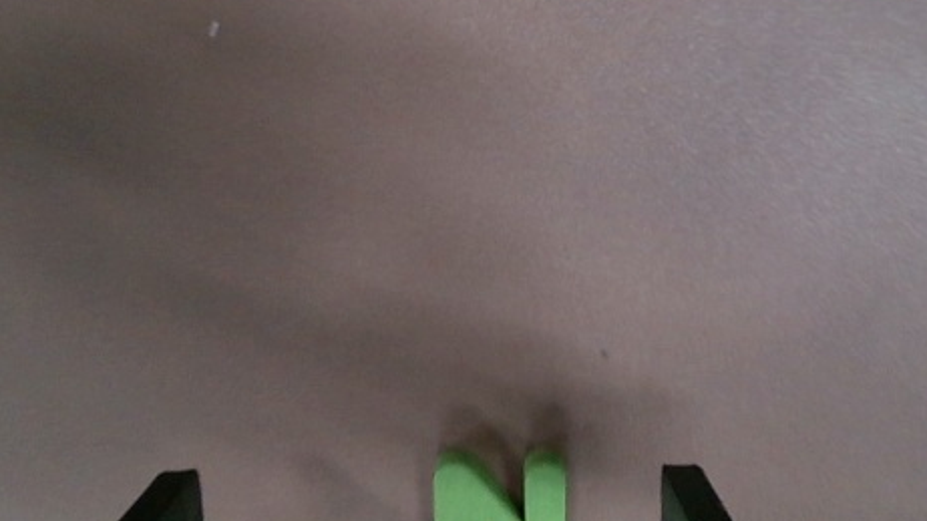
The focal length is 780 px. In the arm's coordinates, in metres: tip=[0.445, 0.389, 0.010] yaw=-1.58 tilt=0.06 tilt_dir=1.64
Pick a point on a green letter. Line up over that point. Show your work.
Green letter: pixel (471, 505)
Spot straight below the gripper: (435, 466)
Error right in the picture ≈ 0.007 m
Error up in the picture ≈ -0.009 m
Picture right, in the arm's axes = (cos(yaw), sin(yaw)) = (cos(-1.58), sin(-1.58)) = (-0.009, -1.000)
Picture up, in the arm's axes = (-sin(yaw), cos(yaw)) = (1.000, -0.009)
Move = error right * picture right + error up * picture up = 0.007 * (-0.009, -1.000) + (-0.009) * (1.000, -0.009) = (-0.009, -0.007) m
Goal = tip + move = (0.445, 0.389) + (-0.009, -0.007) = (0.436, 0.382) m
Distance to move = sqrt((-0.009)^2 + (-0.007)^2) = 0.011 m
Lined up already (within 0.02 m)? 0.011 < 0.02, so yes
